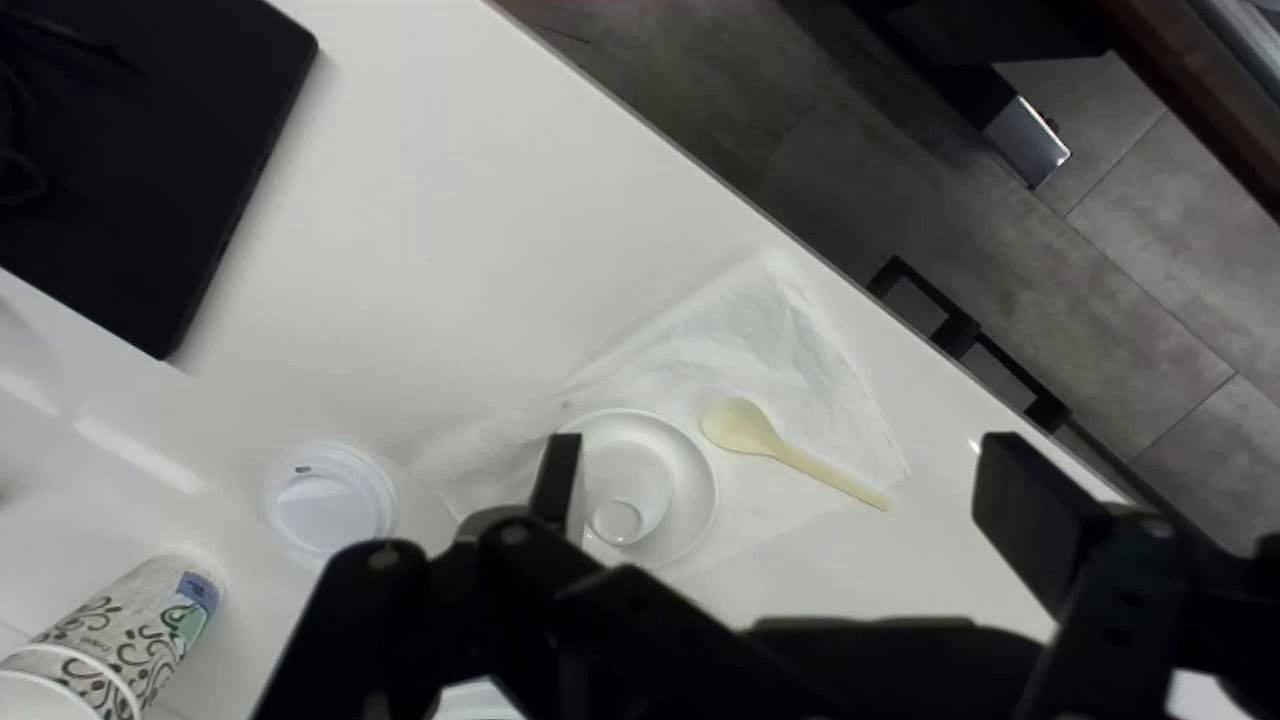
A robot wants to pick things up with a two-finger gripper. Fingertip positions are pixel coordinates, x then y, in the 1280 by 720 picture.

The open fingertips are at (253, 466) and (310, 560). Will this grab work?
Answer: No

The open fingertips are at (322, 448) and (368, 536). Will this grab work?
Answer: Yes

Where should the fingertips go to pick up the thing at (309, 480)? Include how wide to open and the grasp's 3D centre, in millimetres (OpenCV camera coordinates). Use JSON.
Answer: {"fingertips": [[292, 450], [355, 544]], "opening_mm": 81, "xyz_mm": [-222, 93, 508]}

